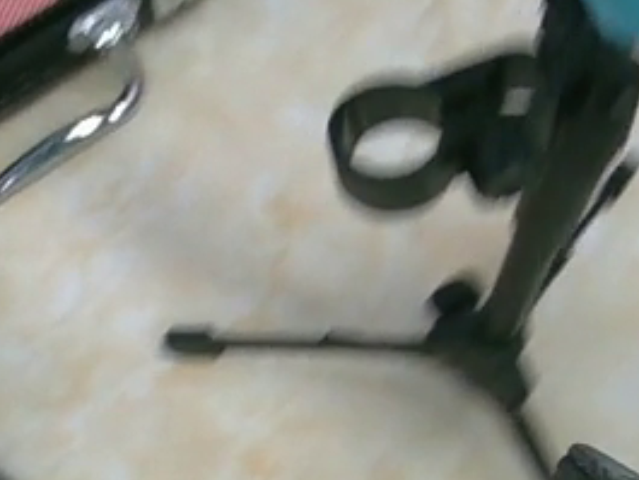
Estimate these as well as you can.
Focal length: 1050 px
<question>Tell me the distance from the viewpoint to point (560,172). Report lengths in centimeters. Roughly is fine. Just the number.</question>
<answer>28</answer>
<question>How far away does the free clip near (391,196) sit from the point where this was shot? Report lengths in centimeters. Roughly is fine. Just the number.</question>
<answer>25</answer>
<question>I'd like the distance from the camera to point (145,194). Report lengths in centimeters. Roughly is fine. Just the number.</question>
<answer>46</answer>
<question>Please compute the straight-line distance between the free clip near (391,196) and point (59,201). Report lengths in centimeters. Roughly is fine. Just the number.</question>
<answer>24</answer>
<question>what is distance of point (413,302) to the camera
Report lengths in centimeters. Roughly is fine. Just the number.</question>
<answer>43</answer>
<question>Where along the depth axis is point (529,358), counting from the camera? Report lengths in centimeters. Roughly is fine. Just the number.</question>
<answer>42</answer>
